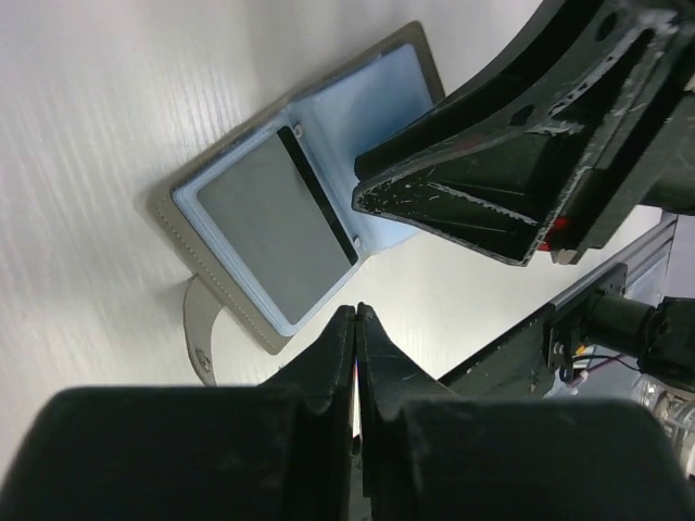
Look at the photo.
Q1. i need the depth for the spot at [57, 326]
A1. 16.3 centimetres

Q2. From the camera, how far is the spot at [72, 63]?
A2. 14.6 centimetres

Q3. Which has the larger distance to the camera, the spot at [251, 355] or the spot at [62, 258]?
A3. the spot at [251, 355]

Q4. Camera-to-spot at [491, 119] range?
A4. 15.4 centimetres

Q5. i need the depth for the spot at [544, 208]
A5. 16.4 centimetres

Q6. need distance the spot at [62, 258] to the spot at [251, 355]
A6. 10.0 centimetres

